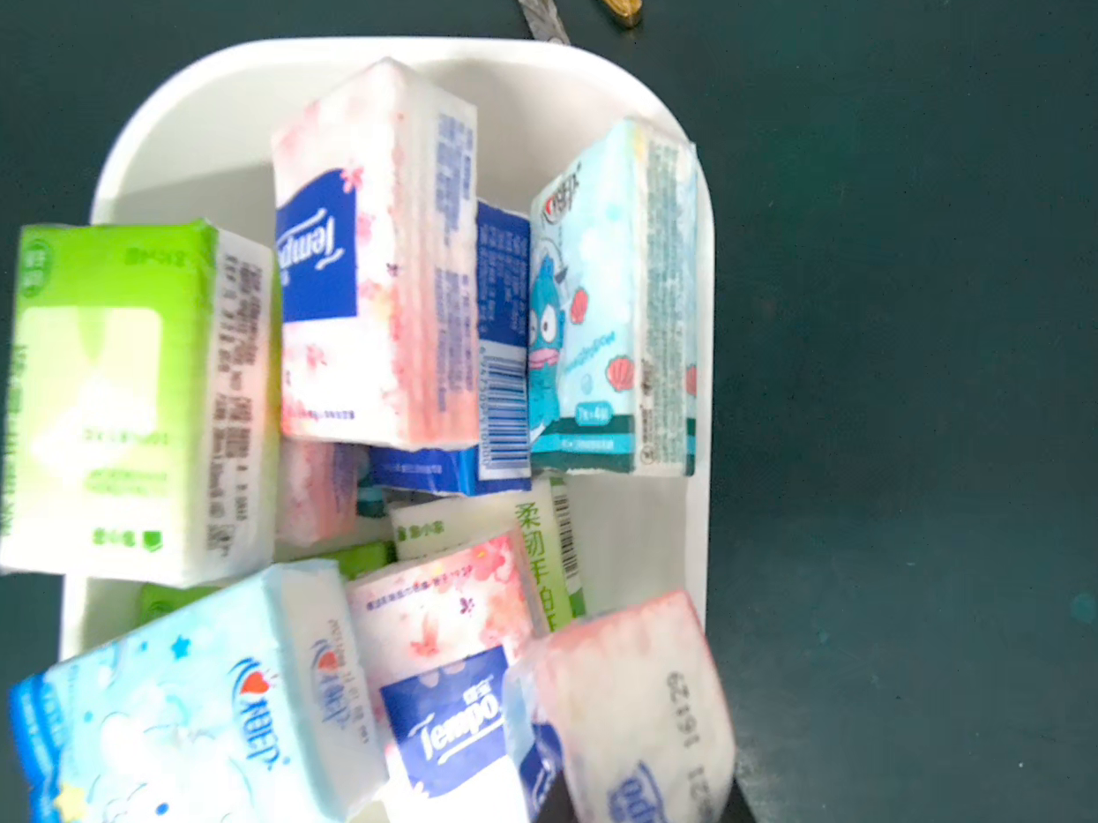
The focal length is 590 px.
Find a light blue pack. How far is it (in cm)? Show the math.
Position in the image: (197, 739)
Opposite edges: (31, 803), (361, 674)
Apparent span = √((361 − 31)² + (803 − 674)²) = 354 px
True span ≈ 8.1 cm
Distance = focal length × true span ÷ apparent span = 590 × 8.1 ÷ 354 = 13.5 cm
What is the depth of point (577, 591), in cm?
20.3
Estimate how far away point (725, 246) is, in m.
0.22
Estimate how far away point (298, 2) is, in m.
0.23
